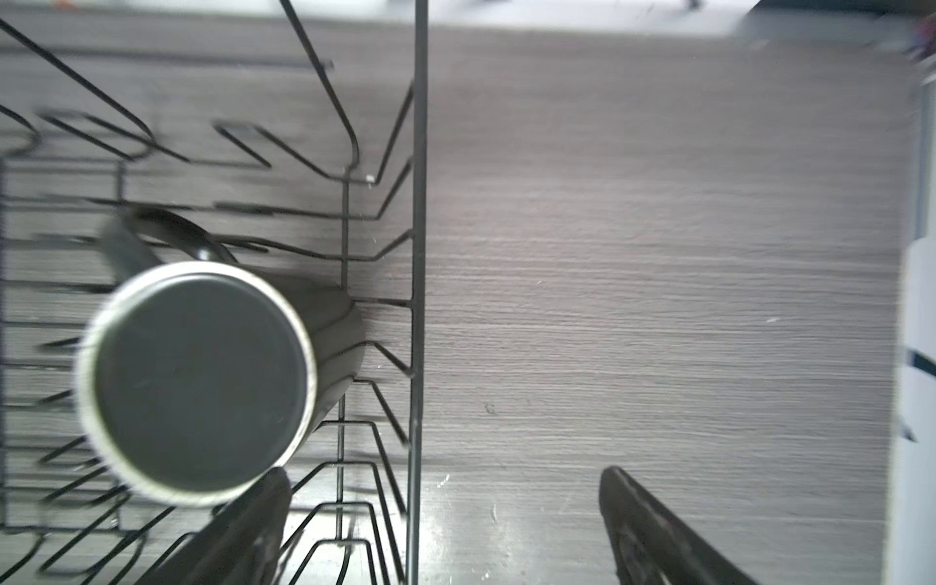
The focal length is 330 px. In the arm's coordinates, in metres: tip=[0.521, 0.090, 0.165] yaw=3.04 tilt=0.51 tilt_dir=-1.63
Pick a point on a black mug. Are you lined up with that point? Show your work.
Black mug: pixel (219, 358)
Where the gripper would land: (457, 377)
Gap right in the image ≈ -0.086 m
Gap up in the image ≈ 0.028 m
Image right, in the arm's axes = (cos(yaw), sin(yaw)) = (cos(3.04), sin(3.04)) = (-0.995, 0.101)
Image up, in the arm's axes = (-sin(yaw), cos(yaw)) = (-0.101, -0.995)
Move = gap right × image right + gap up × image up = -0.086 × (-0.995, 0.101) + 0.028 × (-0.101, -0.995) = (0.083, -0.037) m
New position = tip + move = (0.521, 0.090) + (0.083, -0.037) = (0.604, 0.053) m
Distance to move = √(0.083² + (-0.037)²) = 0.091 m
Lined up (within 0.02 m)? 0.091 ≥ 0.02, so no
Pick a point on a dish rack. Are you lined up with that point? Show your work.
Dish rack: pixel (83, 531)
Where the gripper would land: (457, 377)
Gap right in the image ≈ -0.266 m
Gap up in the image ≈ -0.103 m
Image right, in the arm's axes = (cos(yaw), sin(yaw)) = (cos(3.04), sin(3.04)) = (-0.995, 0.101)
Image up, in the arm's axes = (-sin(yaw), cos(yaw)) = (-0.101, -0.995)
Move = gap right × image right + gap up × image up = -0.266 × (-0.995, 0.101) + (-0.103) × (-0.101, -0.995) = (0.275, 0.076) m
New position = tip + move = (0.521, 0.090) + (0.275, 0.076) = (0.796, 0.166) m
Distance to move = √(0.275² + 0.076²) = 0.285 m
Lined up (within 0.02 m)? 0.285 ≥ 0.02, so no
